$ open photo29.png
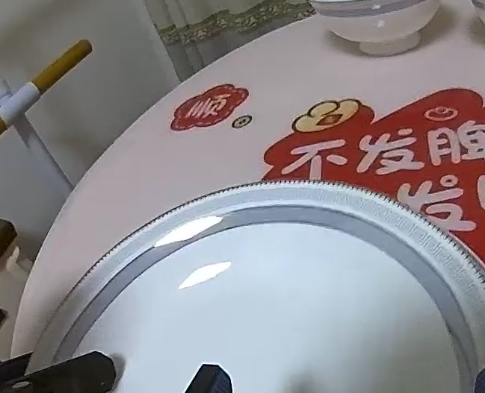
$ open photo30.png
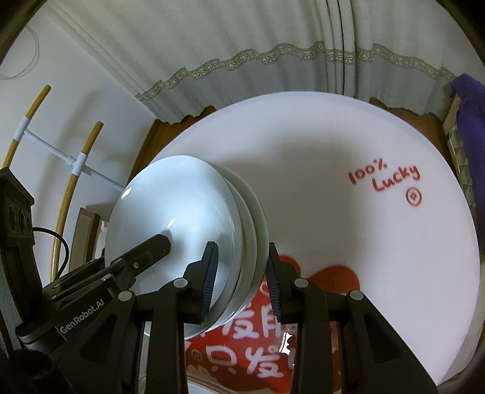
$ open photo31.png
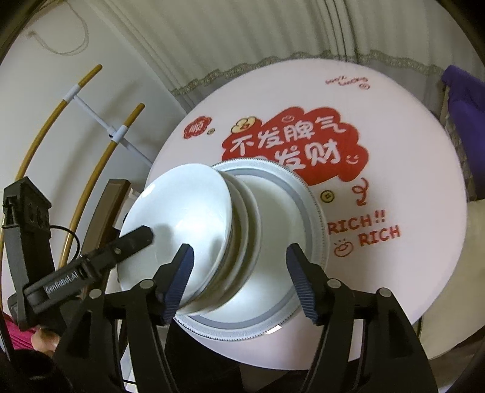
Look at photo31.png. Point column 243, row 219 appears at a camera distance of 12 cm.
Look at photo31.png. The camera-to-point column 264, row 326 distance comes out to 13 cm.
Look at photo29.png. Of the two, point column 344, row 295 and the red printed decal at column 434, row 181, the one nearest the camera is point column 344, row 295.
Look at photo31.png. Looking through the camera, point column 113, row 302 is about 6 cm away.
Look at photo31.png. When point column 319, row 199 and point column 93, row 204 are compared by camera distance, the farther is point column 93, row 204.
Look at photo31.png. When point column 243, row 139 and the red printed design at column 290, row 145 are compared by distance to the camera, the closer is the red printed design at column 290, row 145.
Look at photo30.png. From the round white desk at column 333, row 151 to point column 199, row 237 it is 16 cm.
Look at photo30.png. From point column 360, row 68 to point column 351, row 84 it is 11 cm.
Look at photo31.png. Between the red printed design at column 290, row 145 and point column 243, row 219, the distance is 17 cm.
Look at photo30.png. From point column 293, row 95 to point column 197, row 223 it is 21 cm.
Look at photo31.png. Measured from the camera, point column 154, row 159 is 160 cm away.
